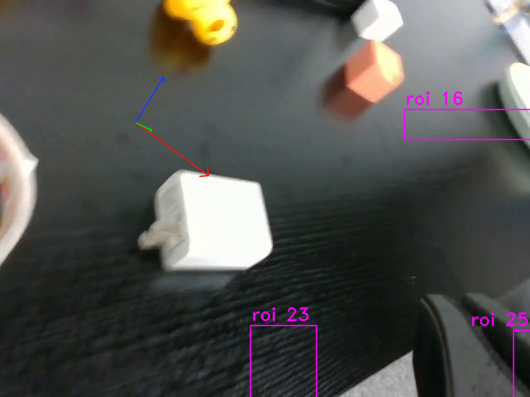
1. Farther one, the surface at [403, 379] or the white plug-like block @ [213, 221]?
the surface at [403, 379]
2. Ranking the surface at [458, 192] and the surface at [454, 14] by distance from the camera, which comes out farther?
the surface at [454, 14]
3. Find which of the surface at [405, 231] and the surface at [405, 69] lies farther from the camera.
the surface at [405, 69]
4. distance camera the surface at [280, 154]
roughly 36.4 centimetres
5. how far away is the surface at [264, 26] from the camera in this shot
roughly 43.1 centimetres
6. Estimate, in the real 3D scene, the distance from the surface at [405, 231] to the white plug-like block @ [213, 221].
roughly 21.8 centimetres
